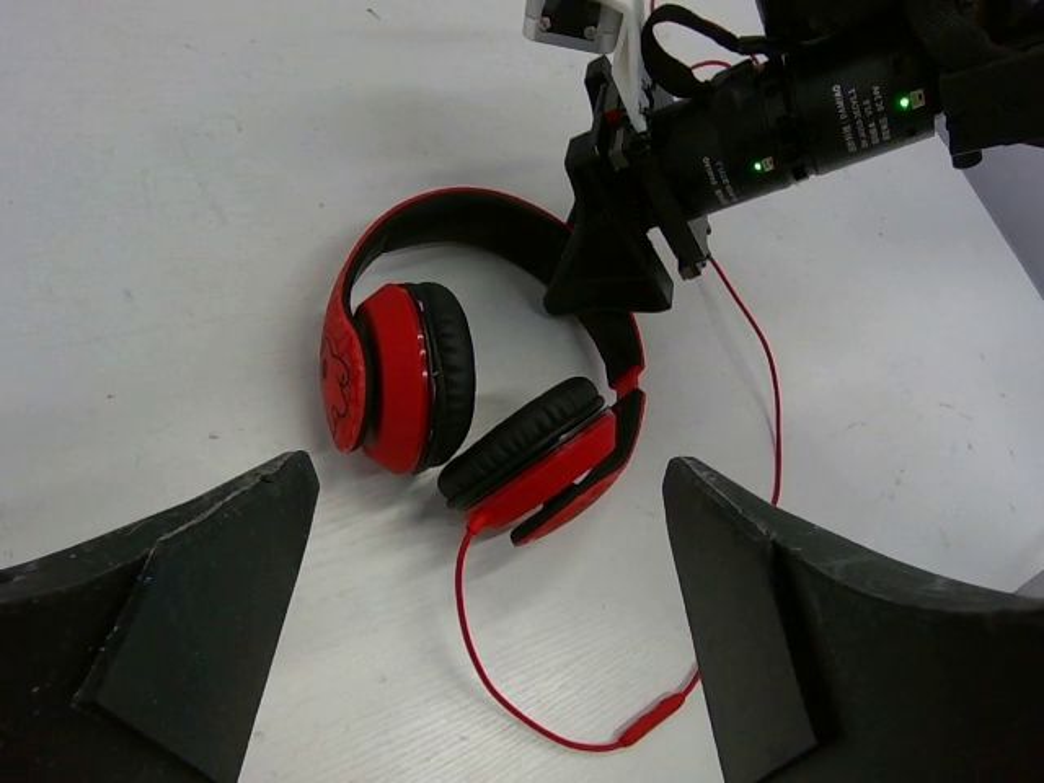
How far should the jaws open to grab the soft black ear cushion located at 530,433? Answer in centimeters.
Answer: I'd put it at 2 cm.
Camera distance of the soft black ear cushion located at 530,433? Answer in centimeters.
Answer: The soft black ear cushion located at 530,433 sits about 27 cm away.
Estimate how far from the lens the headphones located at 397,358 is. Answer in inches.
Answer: Somewhere near 10 in.
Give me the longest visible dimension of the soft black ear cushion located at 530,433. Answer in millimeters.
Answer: It's about 81 mm long.
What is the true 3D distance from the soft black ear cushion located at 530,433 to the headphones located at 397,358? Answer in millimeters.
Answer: Best guess: 63 mm.
